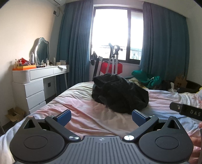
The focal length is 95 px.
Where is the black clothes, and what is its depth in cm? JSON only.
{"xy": [120, 93], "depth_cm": 48.4}
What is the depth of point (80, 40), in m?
1.88
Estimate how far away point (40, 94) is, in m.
1.16
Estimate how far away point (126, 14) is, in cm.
174.1
